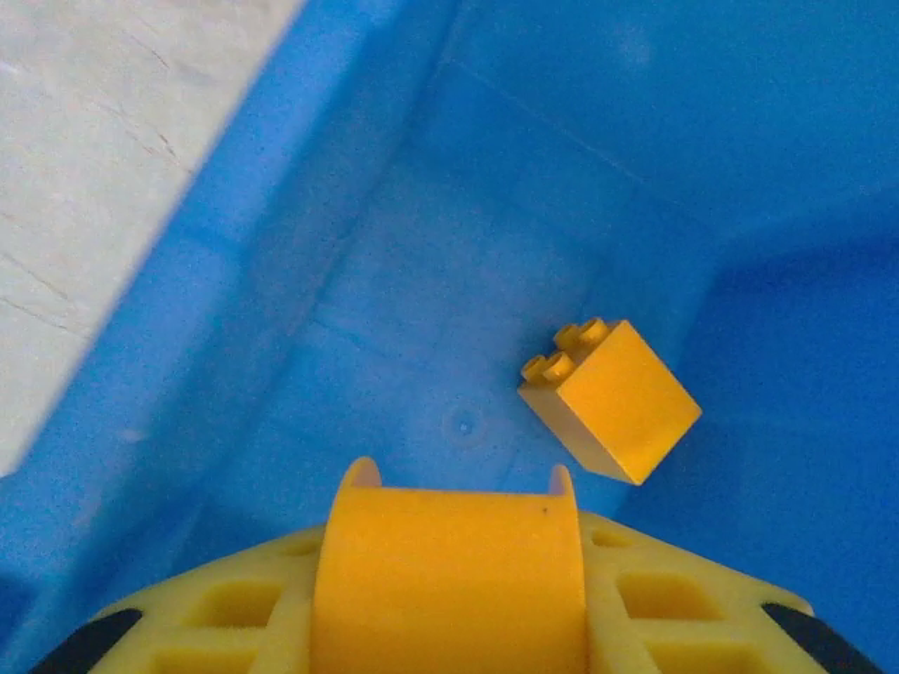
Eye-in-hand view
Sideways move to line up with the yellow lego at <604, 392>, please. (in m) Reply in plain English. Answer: Something like 0.047 m right.
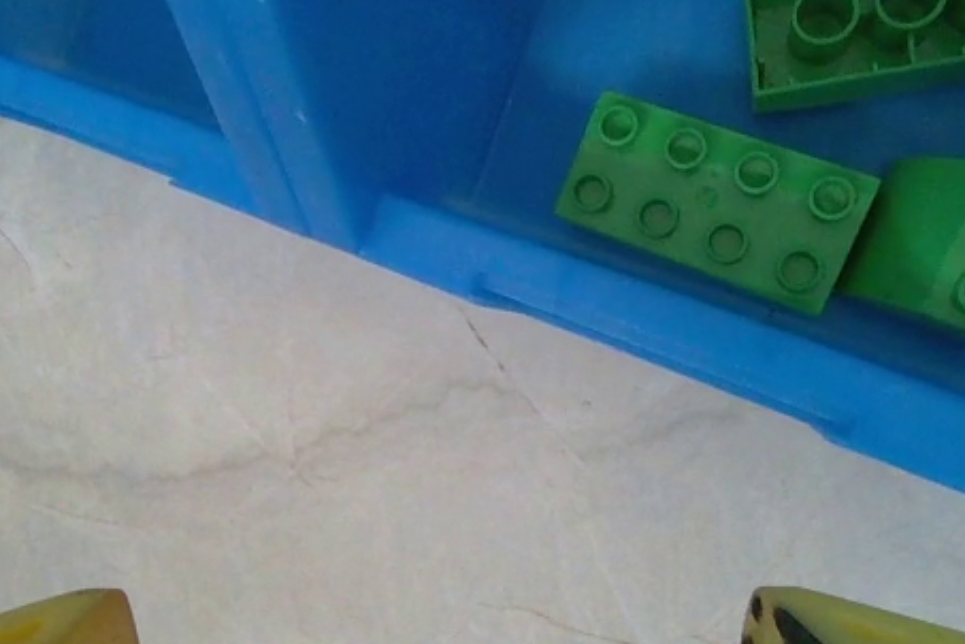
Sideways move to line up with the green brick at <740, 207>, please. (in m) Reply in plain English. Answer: Something like 0.067 m right.
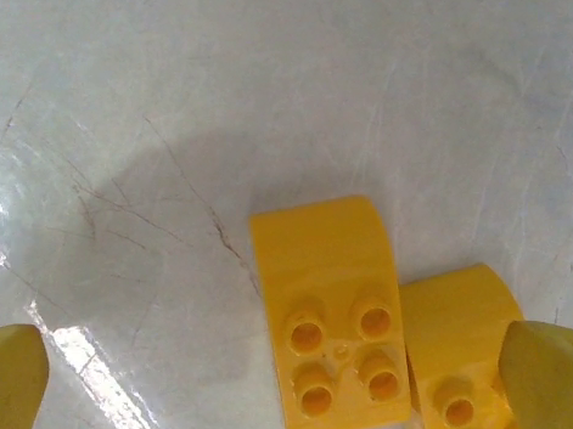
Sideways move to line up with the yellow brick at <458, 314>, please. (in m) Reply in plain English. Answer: Something like 0.048 m right.
